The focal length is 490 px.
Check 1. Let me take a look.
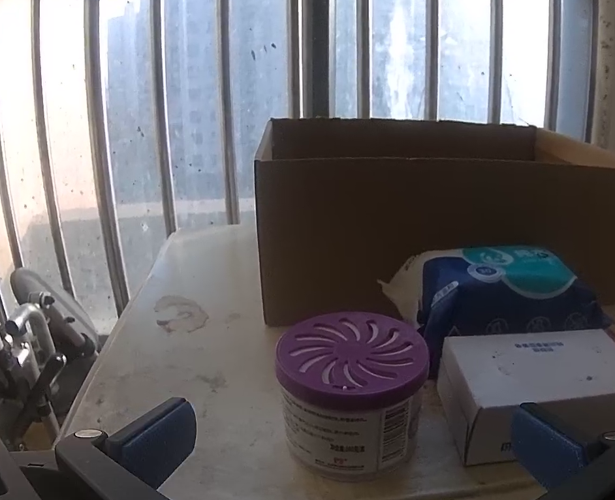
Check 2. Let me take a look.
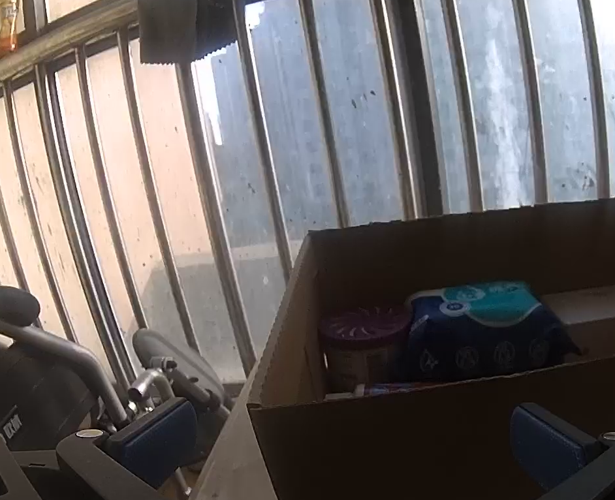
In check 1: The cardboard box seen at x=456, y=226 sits thirty-two centimetres from the camera.
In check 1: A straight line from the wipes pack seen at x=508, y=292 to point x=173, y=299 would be twenty-six centimetres long.
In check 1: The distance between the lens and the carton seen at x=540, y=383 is twenty-one centimetres.
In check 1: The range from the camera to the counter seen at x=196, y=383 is twenty-nine centimetres.
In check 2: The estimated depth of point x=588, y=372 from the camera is eighteen centimetres.
